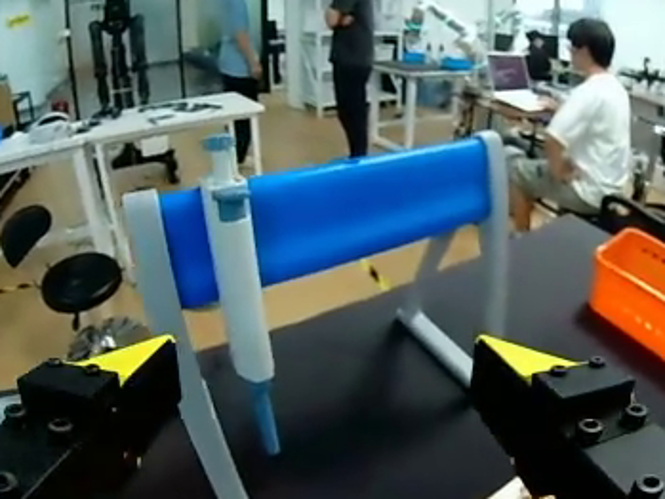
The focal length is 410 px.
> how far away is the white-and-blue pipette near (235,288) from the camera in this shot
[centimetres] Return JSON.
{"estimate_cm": 21.8}
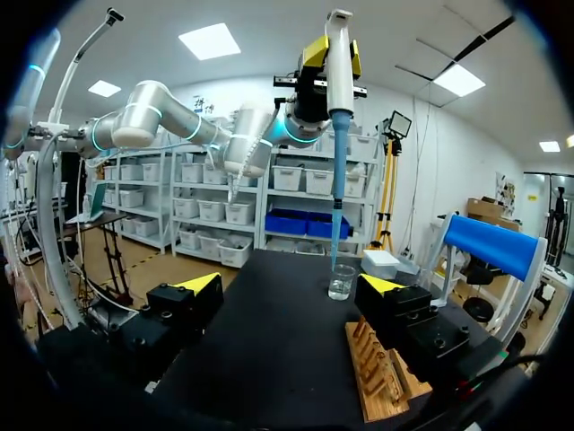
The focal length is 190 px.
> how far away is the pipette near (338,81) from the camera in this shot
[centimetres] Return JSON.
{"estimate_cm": 13.6}
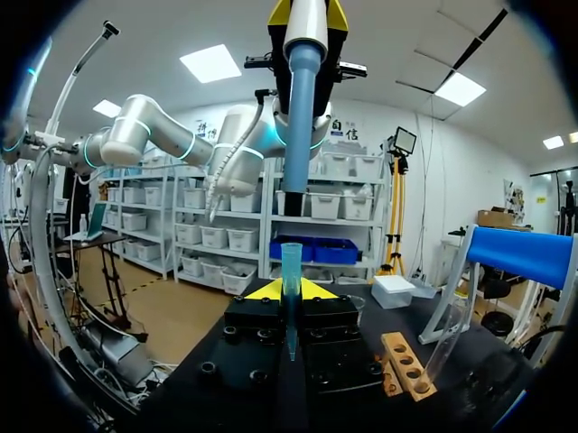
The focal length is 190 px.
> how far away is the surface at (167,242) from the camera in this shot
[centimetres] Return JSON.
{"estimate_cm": 222.1}
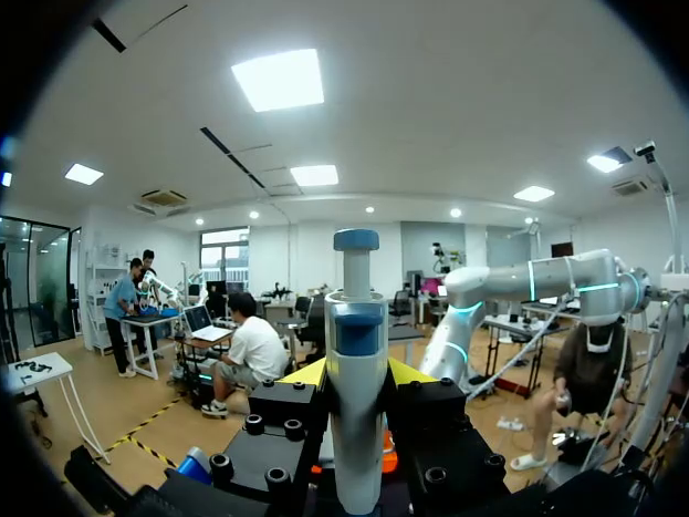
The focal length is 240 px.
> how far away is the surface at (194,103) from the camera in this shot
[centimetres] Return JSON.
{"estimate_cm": 129.8}
